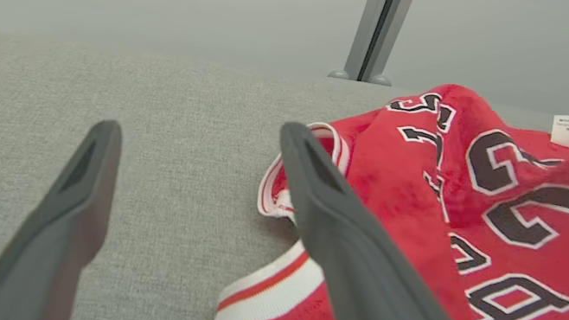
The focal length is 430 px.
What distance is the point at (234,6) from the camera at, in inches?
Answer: 26.3 in
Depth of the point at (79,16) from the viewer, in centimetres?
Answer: 65.6 cm
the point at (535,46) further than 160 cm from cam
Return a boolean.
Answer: false
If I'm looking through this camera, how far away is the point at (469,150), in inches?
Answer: 11.5 in
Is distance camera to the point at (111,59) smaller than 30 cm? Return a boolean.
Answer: false
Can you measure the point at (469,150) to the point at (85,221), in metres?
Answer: 0.267 m
